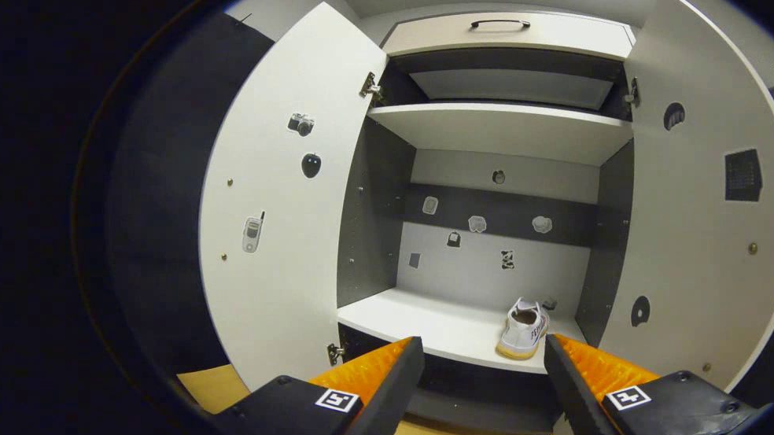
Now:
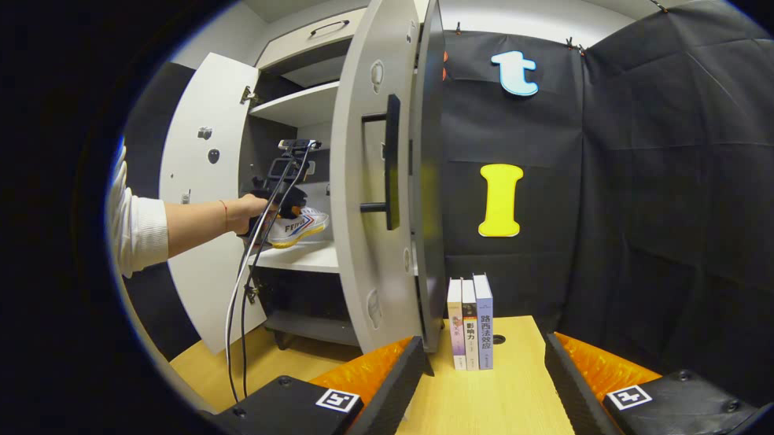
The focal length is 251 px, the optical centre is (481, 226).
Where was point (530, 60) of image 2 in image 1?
hidden
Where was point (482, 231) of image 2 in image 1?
hidden
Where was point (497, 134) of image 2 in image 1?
hidden
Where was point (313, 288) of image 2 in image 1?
hidden
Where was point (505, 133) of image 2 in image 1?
hidden
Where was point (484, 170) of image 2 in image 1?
hidden
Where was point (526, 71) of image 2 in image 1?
hidden
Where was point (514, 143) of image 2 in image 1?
hidden
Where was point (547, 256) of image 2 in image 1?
hidden
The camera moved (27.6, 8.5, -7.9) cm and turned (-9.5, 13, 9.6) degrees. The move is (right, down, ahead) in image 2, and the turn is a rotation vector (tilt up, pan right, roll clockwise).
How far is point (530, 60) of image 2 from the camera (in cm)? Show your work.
In image 1: hidden, so can't triangulate
Depth ≈ 88.1 cm
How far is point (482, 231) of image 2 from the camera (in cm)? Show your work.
In image 1: hidden, so can't triangulate
Depth ≈ 98.3 cm
